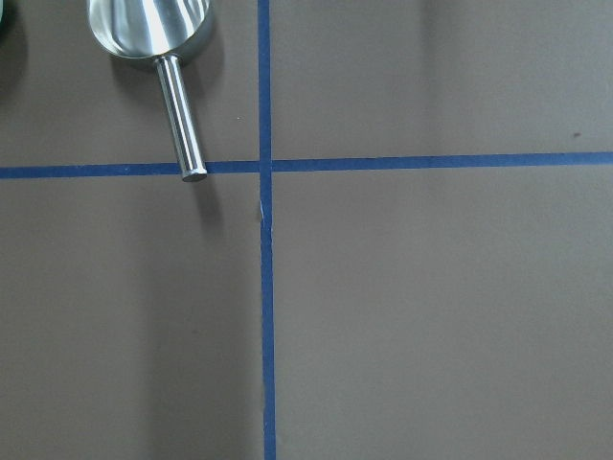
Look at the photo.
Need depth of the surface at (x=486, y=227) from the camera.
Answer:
14.5 in
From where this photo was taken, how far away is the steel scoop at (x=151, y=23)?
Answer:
13.9 in
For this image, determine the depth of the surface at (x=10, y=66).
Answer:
15.0 in
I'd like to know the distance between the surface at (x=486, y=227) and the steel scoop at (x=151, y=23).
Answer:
12.5 in
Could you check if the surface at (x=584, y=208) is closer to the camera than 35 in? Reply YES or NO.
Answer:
YES
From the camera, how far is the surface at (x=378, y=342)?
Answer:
14.5 in
